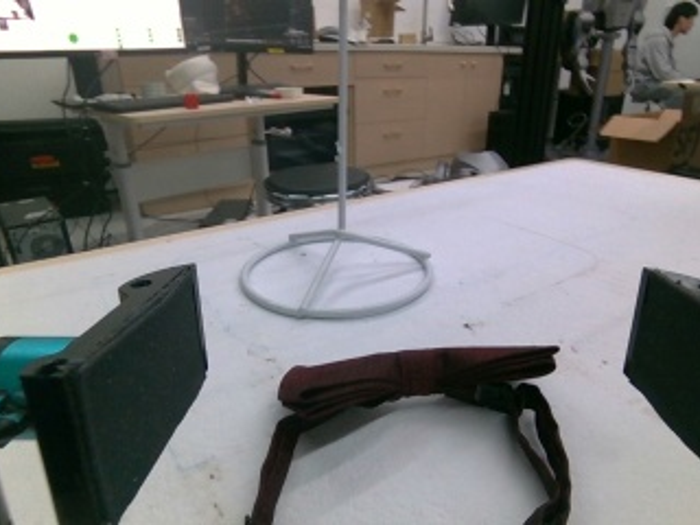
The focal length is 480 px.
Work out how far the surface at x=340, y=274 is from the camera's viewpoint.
Its depth is about 346 millimetres.

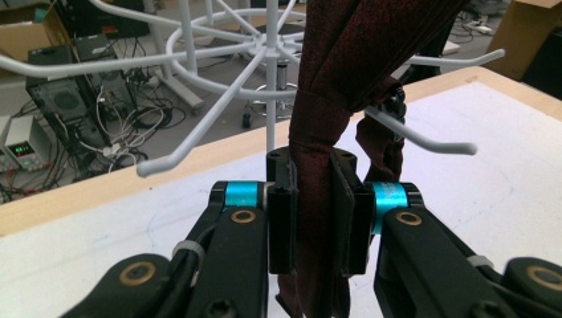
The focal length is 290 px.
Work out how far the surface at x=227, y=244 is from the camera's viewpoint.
Its depth is about 63 millimetres.

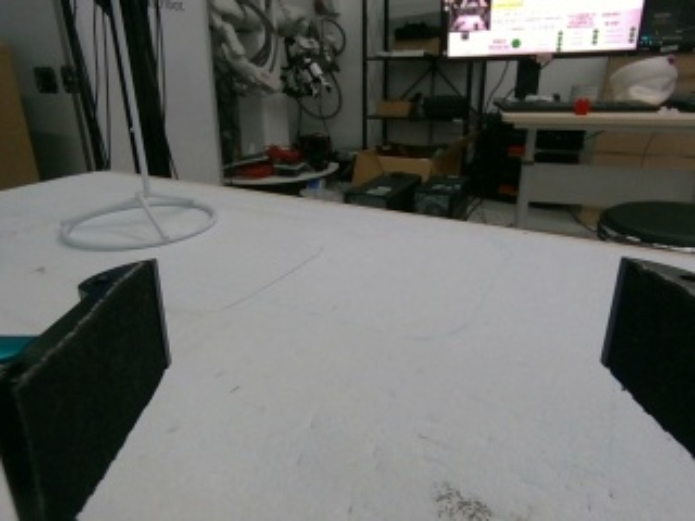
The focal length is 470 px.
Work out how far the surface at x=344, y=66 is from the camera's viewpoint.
Its depth is about 3114 millimetres.

